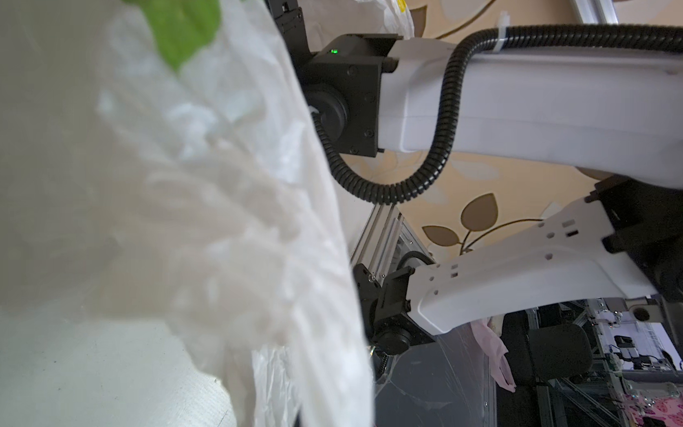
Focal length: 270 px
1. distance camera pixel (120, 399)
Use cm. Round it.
23 cm
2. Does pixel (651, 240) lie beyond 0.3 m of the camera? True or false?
False
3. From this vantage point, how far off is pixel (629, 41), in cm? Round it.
14 cm
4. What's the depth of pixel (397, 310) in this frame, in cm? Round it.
32 cm
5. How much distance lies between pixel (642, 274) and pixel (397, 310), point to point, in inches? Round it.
8 in
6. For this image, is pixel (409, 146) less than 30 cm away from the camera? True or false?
True
